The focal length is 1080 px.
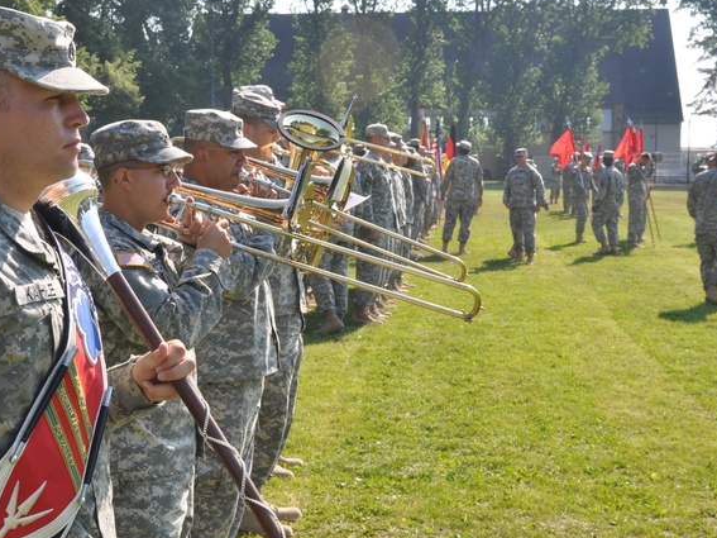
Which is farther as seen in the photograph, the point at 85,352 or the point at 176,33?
the point at 176,33

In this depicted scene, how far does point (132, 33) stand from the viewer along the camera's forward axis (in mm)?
47633

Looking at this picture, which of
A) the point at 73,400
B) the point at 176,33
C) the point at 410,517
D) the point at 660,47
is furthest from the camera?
the point at 660,47

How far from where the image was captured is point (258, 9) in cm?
5634

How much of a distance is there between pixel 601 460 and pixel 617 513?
1.31m

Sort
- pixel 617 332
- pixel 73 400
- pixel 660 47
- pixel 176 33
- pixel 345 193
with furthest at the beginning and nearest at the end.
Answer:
pixel 660 47 → pixel 176 33 → pixel 617 332 → pixel 345 193 → pixel 73 400

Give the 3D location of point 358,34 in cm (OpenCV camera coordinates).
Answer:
(-1, -1307, 6031)

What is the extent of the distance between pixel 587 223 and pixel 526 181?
481 inches

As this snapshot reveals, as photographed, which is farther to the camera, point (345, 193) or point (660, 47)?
point (660, 47)

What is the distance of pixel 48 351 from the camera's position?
2.31 m

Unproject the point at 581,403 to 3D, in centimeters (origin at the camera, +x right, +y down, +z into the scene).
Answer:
(217, 131, 1091)

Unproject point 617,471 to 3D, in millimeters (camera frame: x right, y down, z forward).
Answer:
(1996, 1566, 8659)

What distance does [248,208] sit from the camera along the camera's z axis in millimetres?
5415

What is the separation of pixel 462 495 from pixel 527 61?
5878cm

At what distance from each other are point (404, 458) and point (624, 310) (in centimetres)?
900

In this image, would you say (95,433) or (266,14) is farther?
(266,14)

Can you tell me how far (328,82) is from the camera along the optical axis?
195 ft

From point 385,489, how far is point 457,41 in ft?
189

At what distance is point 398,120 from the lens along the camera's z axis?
58.7m

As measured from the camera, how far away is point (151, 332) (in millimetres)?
2723

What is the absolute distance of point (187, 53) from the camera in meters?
51.1

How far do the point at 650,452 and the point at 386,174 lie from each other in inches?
275

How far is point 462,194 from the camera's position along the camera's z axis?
23.3 m
